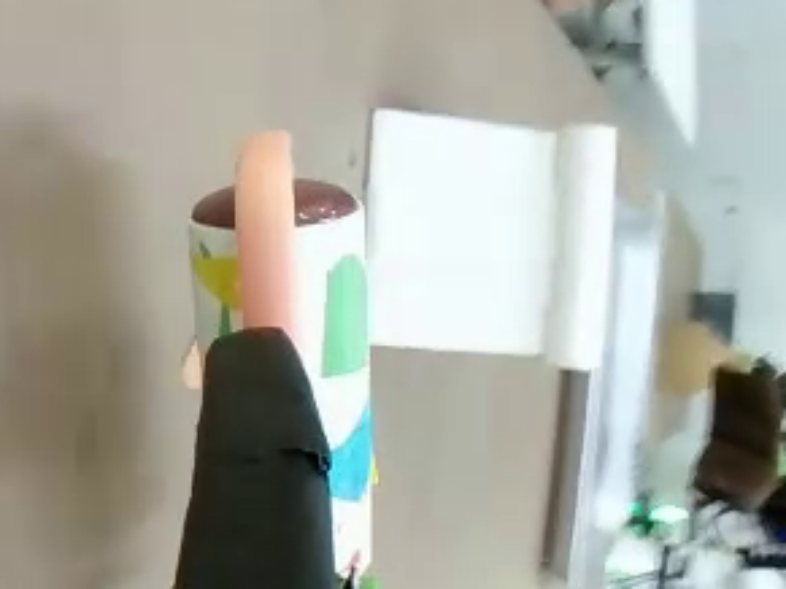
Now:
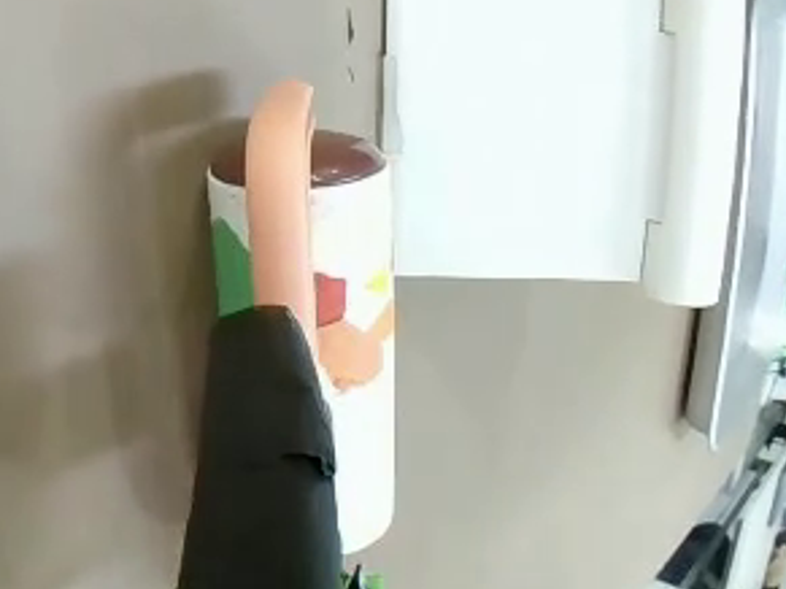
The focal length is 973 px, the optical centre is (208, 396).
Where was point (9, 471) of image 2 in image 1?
[155, 396]
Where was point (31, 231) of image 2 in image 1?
[187, 231]
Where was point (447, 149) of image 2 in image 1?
[407, 256]
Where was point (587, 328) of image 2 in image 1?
[480, 451]
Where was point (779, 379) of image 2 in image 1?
out of view
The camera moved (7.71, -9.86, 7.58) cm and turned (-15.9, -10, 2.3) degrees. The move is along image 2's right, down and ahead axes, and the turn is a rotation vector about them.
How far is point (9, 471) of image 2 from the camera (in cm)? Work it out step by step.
Match in image 1: (155, 396)
Lens distortion: small
With the camera's turn undone = (155, 396) rotated by (15.9, 10, -2.3) degrees = (322, 116)
Shift in y = 116 − 471 = -355 px
Pixels from centre = 116 − 396 = -280 px
Depth = (focal length × move down − pixels from centre × move ahead) / shift = (973 × (-9.86) − (-280) × 7.58) / (-355) = (-9593.78 − (-2122.4)) / (-355) = -7471.38 / (-355) = 21.0 cm
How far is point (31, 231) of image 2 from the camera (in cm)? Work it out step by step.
Match in image 1: (187, 231)
Lens distortion: small
With the camera's turn undone = (187, 231) rotated by (15.9, 10, -2.3) degrees = (352, -76)
Shift in x = 352 − 31 = 321 px
Pixels from centre = 352 − 208 = 144 px
Depth = (focal length × move right − pixels from centre × move ahead) / shift = (973 × 7.71 − 144 × 7.58) / 321 = (7501.83 − 1091.52) / 321 = 6410.31 / 321 = 20.0 cm
